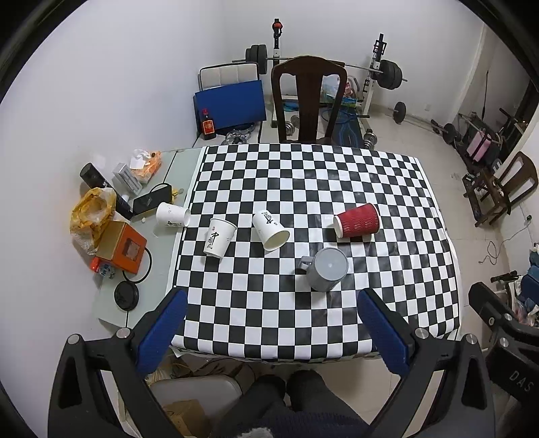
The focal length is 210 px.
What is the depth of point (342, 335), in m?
0.427
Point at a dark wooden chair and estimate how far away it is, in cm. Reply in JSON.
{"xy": [308, 101], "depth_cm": 99.3}
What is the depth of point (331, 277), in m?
0.400
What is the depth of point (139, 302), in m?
0.478
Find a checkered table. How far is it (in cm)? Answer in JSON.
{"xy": [303, 188], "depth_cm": 62.5}
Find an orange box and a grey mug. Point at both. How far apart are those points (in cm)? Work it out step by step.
Orange box: at (123, 247), depth ≈ 45.2 cm
Grey mug: at (326, 268), depth ≈ 40.8 cm
Offset in the image plane ≈ 51.2 cm
Depth offset = 45.2 - 40.8 = 4.4 cm
Total distance = √(offset in the image plane² + depth offset²) = √(51.2² + 4.4²) = 51.4 cm
